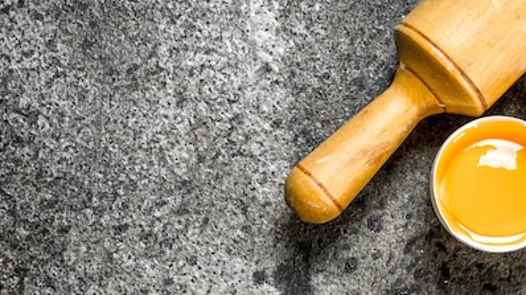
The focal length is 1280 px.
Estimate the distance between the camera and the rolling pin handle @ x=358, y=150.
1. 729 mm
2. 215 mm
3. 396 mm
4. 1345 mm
3.
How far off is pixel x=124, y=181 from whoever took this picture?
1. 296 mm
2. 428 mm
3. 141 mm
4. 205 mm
2.
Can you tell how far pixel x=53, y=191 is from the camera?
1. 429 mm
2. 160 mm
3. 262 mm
1.
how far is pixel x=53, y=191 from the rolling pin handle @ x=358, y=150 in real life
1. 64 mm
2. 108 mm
2.
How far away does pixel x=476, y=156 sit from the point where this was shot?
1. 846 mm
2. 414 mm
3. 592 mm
2.
